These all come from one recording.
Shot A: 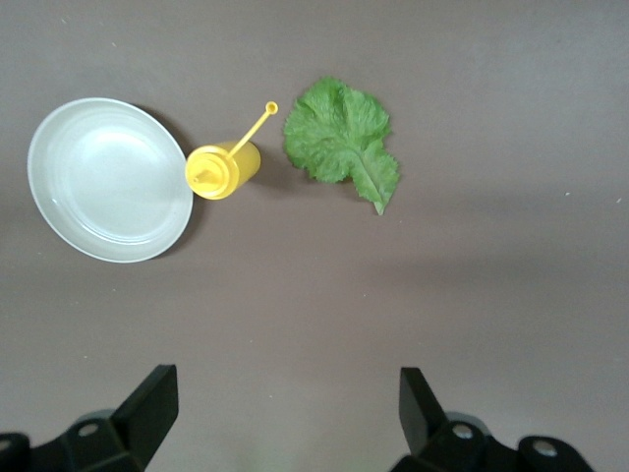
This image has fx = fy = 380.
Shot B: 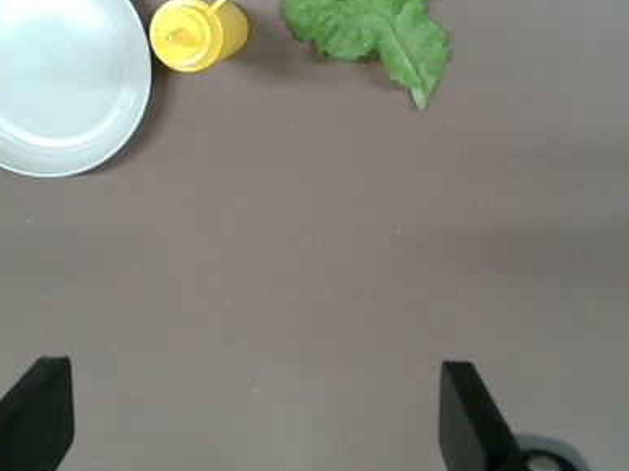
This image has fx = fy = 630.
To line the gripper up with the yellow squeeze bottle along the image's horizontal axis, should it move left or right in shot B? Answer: left
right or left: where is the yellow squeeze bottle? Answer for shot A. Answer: left
